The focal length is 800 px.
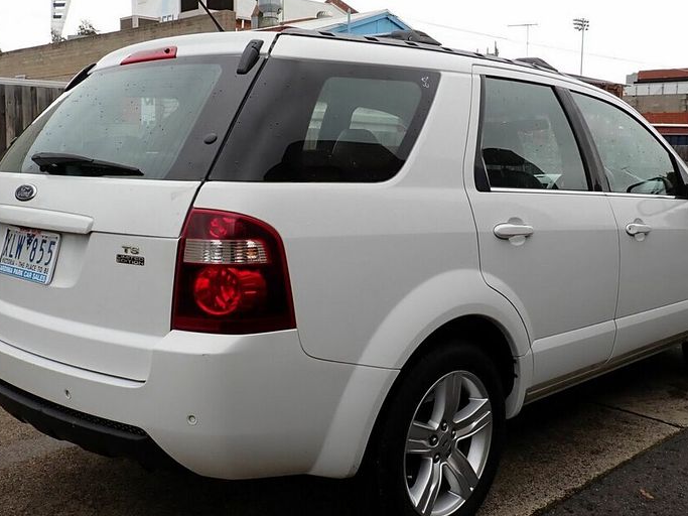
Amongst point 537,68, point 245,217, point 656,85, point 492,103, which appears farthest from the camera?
point 656,85

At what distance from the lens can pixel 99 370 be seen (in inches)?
96.9

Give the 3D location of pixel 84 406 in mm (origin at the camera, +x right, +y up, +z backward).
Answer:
(-809, -461, -2494)

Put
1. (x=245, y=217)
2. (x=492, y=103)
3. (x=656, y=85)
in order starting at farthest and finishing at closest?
(x=656, y=85)
(x=492, y=103)
(x=245, y=217)

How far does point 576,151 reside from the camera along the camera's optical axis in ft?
12.1

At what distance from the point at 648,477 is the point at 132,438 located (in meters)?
2.37

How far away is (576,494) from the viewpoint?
3404mm

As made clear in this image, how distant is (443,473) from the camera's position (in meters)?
2.94

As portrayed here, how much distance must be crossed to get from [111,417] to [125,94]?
3.85 feet

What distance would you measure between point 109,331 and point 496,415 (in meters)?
1.51

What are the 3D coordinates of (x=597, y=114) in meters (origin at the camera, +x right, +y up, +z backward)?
(1.27, 0.72, -3.98)

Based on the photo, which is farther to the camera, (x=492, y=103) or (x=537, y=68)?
(x=537, y=68)

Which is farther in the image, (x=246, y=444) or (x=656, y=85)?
(x=656, y=85)

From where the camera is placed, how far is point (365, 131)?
8.86 feet

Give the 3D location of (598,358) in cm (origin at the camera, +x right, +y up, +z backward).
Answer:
(119, -46, -371)

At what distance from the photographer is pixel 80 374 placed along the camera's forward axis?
2.50 meters

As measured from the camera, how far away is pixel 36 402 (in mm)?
2683

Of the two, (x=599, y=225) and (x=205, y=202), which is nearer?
(x=205, y=202)

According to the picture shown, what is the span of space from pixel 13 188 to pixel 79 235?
52cm

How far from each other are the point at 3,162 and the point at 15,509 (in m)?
1.39

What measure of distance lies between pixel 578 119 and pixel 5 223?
255 centimetres

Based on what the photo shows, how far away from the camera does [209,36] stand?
2.80 meters

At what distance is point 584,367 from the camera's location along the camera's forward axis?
3637mm
